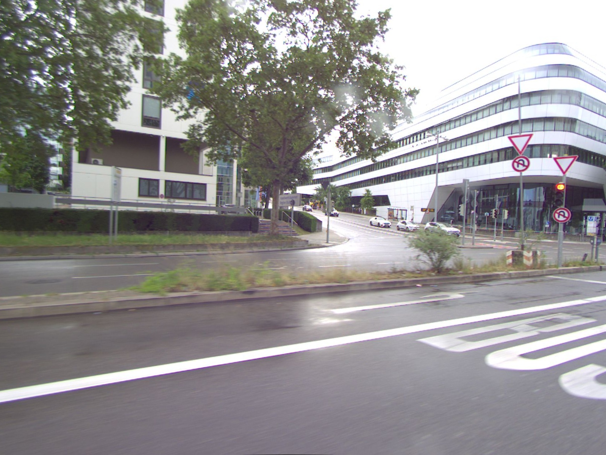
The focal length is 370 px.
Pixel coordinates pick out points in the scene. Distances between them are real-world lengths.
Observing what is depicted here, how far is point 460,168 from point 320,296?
2563 inches

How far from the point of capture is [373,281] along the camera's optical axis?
9.37 m

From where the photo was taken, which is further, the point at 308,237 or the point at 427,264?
the point at 308,237

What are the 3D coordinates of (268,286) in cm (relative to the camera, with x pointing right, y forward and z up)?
(-74, 794, -121)

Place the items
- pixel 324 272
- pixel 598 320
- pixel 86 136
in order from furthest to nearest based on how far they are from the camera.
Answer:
pixel 86 136, pixel 324 272, pixel 598 320

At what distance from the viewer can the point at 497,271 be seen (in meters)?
12.2

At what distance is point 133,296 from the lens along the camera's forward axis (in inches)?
259

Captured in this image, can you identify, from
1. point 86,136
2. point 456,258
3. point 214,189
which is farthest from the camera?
point 214,189

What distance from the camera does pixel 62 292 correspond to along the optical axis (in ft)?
23.6

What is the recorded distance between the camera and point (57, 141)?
57.6 feet

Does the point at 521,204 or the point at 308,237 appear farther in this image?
the point at 521,204

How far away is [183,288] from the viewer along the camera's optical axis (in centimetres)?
720

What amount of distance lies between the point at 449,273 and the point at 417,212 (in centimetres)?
7245

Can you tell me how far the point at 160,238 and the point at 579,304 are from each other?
1720cm

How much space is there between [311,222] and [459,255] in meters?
29.7

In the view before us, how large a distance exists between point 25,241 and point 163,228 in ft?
32.5

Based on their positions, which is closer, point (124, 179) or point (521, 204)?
point (124, 179)

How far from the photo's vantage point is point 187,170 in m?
37.4

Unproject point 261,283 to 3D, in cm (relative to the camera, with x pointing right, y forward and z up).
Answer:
(-91, 803, -117)

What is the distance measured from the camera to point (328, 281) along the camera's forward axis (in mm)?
8945

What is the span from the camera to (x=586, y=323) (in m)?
6.32

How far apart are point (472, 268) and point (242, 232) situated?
1601 centimetres

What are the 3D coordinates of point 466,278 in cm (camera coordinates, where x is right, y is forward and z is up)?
(489, 1130, -146)
